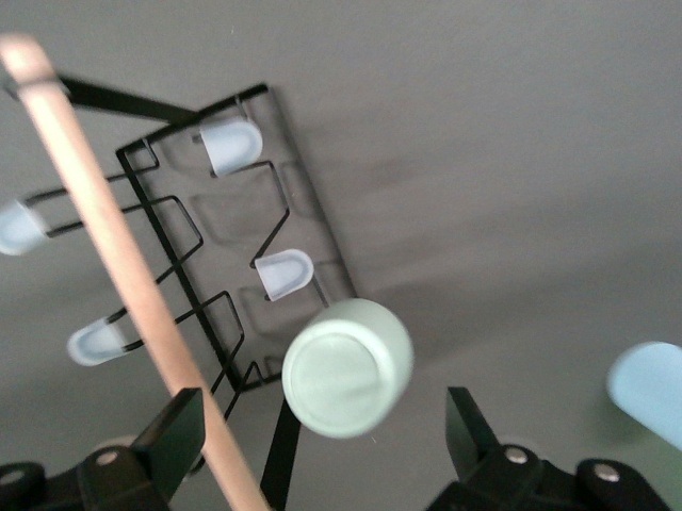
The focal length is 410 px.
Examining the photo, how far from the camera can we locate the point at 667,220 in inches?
13.65

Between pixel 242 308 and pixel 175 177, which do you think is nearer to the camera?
pixel 175 177

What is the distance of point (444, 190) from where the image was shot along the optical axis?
338mm

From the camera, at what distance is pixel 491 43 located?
0.312 meters

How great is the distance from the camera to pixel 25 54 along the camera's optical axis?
0.487 ft

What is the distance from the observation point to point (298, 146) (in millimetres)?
328

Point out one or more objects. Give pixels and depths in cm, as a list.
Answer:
- green cup (347, 367): 19.6 cm
- wooden handle (128, 266): 16.6 cm

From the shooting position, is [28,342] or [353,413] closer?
[353,413]

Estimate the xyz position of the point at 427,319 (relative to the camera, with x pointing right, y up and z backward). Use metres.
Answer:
(0.074, -0.055, -0.363)

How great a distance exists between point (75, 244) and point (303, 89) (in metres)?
0.228

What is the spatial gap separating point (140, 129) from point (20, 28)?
0.352 feet

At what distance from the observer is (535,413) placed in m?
0.387

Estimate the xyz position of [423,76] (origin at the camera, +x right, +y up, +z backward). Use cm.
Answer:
(6.2, 14.0, -31.7)

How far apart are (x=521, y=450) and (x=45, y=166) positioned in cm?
38.2

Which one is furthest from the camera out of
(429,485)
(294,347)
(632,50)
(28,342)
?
(429,485)

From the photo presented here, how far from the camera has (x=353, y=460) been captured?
0.395 meters

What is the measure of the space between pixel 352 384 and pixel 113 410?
29.3 centimetres

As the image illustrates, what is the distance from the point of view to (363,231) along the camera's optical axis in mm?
345
